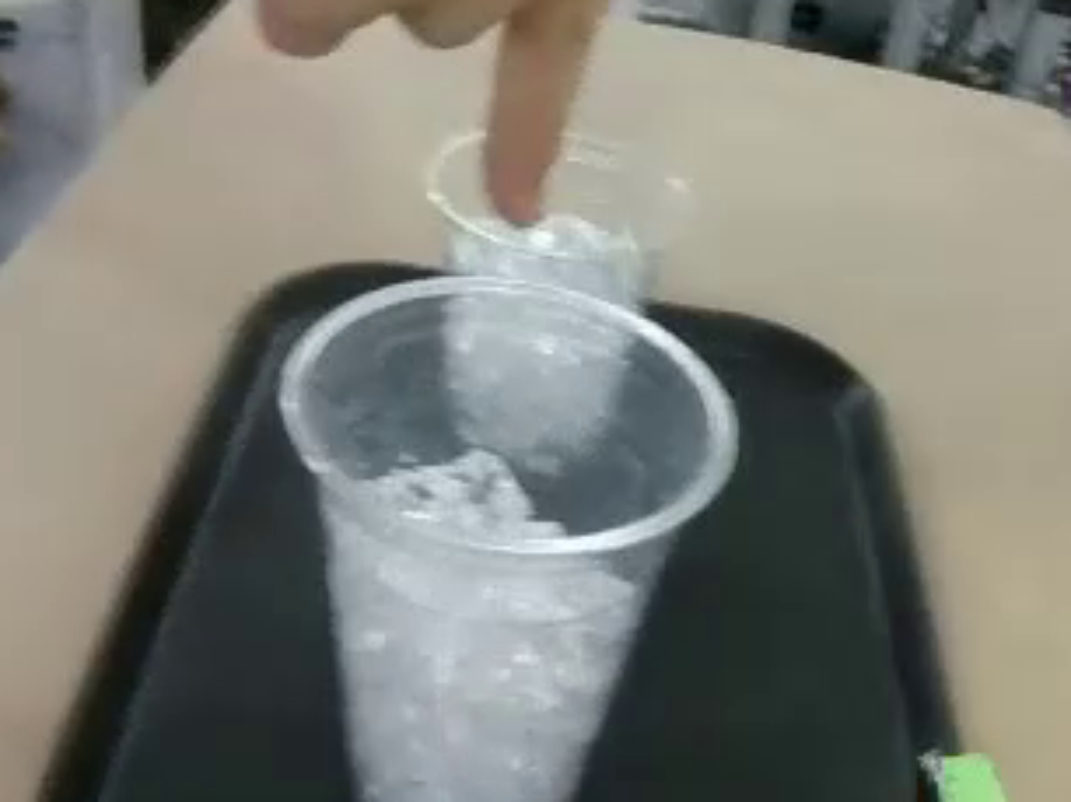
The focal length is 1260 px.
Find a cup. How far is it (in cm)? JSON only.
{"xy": [495, 555], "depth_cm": 23.0}
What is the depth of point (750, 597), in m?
0.436
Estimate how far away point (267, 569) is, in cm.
41.1
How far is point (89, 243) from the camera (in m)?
0.548
